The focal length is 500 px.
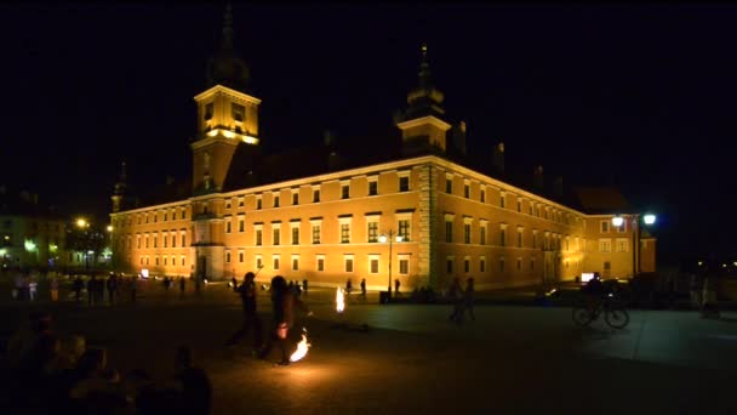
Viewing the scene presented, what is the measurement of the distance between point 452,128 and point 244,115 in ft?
97.6

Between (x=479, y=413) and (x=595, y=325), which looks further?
(x=595, y=325)

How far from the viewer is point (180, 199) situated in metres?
67.7

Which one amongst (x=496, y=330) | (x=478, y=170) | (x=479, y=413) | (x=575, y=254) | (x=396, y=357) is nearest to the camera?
(x=479, y=413)

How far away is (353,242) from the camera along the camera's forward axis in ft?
136

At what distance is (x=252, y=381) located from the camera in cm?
945

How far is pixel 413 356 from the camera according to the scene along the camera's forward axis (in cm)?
1200

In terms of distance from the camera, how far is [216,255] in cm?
5622

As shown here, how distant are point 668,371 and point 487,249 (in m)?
34.3

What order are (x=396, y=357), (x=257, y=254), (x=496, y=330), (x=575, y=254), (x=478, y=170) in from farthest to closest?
(x=575, y=254) → (x=257, y=254) → (x=478, y=170) → (x=496, y=330) → (x=396, y=357)

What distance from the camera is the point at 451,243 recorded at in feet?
128

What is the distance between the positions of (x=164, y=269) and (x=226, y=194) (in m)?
19.1

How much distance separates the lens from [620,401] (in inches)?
319

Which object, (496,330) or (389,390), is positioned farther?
(496,330)

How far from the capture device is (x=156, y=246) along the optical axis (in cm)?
7075

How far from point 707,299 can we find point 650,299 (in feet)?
17.1

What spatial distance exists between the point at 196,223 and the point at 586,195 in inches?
2268

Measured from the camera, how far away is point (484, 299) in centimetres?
2919

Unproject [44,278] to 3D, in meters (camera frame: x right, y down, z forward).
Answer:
(-37.80, 8.27, 58.53)

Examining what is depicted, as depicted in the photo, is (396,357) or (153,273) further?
(153,273)

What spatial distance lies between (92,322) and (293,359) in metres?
12.4

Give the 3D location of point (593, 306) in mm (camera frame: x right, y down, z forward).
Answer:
(7585, 3332, 16938)

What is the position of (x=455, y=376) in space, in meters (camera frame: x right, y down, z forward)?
(1.68, 3.28, 9.75)
